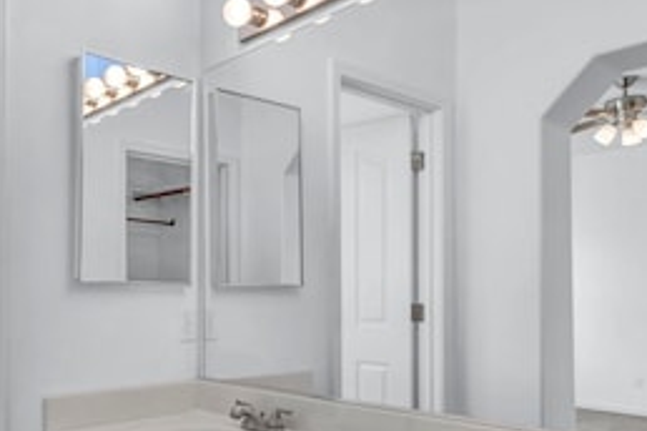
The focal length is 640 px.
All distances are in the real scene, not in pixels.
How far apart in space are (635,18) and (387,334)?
837 mm

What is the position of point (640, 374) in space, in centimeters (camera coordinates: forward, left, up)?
(135, -57, -31)

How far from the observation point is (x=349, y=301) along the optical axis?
1814mm

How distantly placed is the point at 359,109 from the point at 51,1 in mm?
923

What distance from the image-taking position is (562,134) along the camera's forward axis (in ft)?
4.88

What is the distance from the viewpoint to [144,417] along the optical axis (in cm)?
184

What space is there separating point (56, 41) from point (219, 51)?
0.57 metres

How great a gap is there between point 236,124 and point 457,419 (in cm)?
114

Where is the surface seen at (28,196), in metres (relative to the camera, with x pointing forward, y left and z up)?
(1.67, 0.82, 0.06)

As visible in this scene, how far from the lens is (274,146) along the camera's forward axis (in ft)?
6.72

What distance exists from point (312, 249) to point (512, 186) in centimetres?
60

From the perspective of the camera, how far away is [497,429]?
1441 mm

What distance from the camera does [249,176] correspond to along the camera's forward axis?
2094 millimetres

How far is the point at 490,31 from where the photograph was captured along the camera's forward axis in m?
1.61

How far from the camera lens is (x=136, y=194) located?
1.96m

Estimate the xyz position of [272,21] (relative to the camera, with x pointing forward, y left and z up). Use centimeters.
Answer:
(205, 18, 58)

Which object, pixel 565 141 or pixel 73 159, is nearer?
pixel 565 141

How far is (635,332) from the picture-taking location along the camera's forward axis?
1.37 meters

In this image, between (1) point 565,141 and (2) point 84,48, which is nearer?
(1) point 565,141

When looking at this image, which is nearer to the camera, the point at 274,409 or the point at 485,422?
the point at 485,422

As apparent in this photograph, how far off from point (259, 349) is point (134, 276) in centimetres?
45
